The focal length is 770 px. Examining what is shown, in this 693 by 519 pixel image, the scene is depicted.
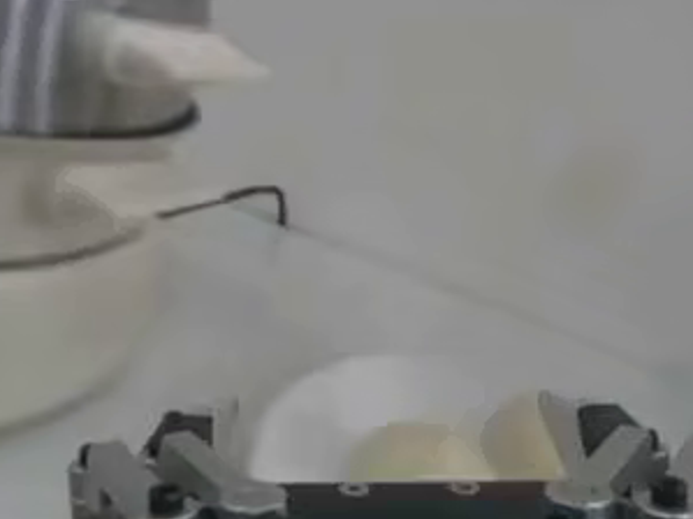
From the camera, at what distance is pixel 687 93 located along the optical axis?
0.617 metres

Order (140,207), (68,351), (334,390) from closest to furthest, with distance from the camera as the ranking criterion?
(140,207) < (68,351) < (334,390)

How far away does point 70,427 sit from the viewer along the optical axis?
1.245 feet

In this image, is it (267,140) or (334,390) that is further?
(267,140)

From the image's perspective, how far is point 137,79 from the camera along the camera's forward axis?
285mm

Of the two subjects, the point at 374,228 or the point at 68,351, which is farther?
the point at 374,228

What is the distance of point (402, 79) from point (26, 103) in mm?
431

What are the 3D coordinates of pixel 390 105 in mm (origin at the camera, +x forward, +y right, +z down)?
(676, 39, -137)

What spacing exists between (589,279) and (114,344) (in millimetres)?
435

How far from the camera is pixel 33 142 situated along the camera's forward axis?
0.286 metres

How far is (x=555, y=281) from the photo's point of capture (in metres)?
0.682

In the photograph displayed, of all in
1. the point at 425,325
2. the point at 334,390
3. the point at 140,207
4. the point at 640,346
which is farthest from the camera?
the point at 640,346

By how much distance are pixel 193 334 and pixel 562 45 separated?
0.382m

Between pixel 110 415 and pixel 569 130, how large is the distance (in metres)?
0.441

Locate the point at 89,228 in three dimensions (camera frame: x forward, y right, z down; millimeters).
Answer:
(326, -109, -13)

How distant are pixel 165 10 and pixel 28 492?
213mm

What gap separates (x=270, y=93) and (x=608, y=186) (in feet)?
1.019

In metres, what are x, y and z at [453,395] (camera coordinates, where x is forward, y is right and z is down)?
(0.485, 0.067, 0.085)

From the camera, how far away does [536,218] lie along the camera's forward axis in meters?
0.672

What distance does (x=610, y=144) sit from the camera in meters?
0.642

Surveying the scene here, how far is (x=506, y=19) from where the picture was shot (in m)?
0.634

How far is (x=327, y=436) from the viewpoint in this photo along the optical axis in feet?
1.335

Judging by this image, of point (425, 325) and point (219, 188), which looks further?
point (219, 188)
